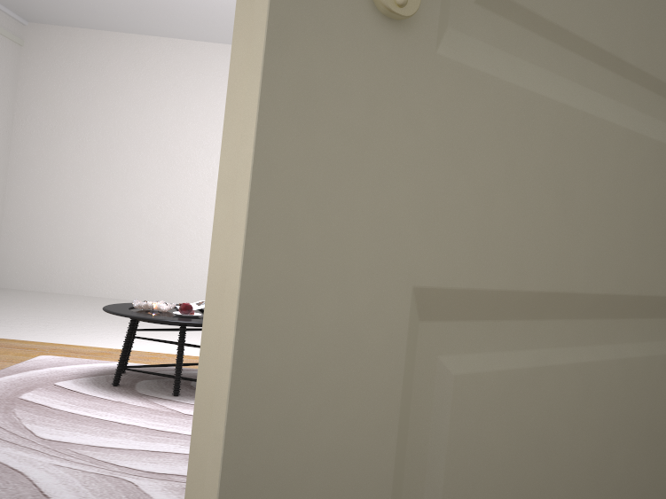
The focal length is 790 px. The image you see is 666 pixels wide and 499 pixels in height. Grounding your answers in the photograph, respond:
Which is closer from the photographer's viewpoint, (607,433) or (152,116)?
(607,433)

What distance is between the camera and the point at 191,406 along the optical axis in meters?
4.31

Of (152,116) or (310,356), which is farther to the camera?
(152,116)

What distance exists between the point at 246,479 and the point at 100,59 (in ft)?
33.1

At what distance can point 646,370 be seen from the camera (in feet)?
2.07

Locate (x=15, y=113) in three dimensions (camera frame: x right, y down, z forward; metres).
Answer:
(-3.80, -1.65, 9.78)

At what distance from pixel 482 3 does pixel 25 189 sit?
1009 centimetres

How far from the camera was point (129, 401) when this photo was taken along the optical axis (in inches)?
169

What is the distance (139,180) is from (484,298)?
31.6ft

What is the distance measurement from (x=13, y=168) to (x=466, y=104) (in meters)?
10.2

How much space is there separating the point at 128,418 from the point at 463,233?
3.75 m

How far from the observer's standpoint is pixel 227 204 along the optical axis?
363 millimetres

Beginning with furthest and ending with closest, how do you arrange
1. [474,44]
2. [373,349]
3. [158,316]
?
[158,316], [474,44], [373,349]

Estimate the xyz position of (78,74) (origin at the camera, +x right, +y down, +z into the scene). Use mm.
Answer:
(-3063, -2115, 9752)

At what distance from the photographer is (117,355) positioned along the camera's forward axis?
5740 mm

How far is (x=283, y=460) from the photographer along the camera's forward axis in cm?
36

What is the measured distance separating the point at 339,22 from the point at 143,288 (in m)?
9.68

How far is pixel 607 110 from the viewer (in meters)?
0.55

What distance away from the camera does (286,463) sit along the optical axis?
0.36m

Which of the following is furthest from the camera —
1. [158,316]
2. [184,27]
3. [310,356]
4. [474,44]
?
[184,27]

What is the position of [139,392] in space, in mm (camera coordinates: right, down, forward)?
(-1082, 802, 4559)

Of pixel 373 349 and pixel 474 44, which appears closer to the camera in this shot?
pixel 373 349

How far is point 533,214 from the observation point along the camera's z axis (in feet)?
1.59
